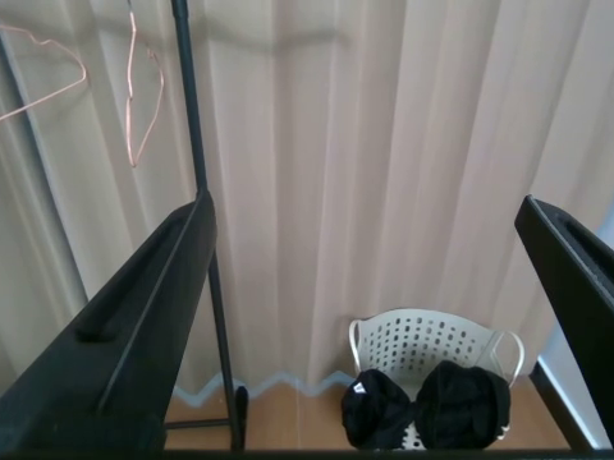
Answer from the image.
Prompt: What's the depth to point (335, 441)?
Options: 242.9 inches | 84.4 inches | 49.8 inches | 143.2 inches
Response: 49.8 inches

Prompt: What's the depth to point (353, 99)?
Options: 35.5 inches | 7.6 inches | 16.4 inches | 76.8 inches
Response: 35.5 inches

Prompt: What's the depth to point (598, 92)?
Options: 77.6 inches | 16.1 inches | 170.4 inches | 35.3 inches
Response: 35.3 inches

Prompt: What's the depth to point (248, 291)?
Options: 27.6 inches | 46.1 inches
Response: 46.1 inches

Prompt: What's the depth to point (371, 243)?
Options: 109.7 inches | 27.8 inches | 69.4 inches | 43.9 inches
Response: 43.9 inches

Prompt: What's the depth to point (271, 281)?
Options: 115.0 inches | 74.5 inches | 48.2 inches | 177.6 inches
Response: 48.2 inches

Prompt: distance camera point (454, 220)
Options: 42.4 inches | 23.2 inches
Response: 42.4 inches

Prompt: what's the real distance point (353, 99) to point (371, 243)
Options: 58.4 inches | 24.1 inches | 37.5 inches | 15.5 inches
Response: 15.5 inches

